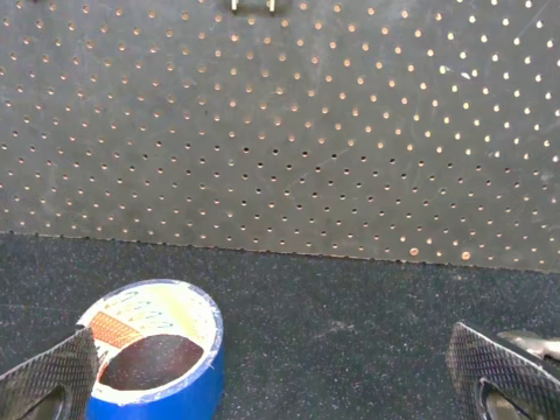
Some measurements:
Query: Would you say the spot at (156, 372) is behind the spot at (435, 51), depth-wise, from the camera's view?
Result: No
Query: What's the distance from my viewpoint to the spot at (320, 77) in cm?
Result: Approx. 30.8cm
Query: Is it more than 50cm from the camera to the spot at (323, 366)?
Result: No
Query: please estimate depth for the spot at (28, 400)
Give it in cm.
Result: Approx. 6.9cm
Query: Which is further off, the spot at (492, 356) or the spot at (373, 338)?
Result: The spot at (373, 338)
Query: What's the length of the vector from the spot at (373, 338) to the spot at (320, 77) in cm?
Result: Approx. 21.0cm
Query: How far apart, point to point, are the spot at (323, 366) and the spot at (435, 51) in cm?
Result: Approx. 25.2cm
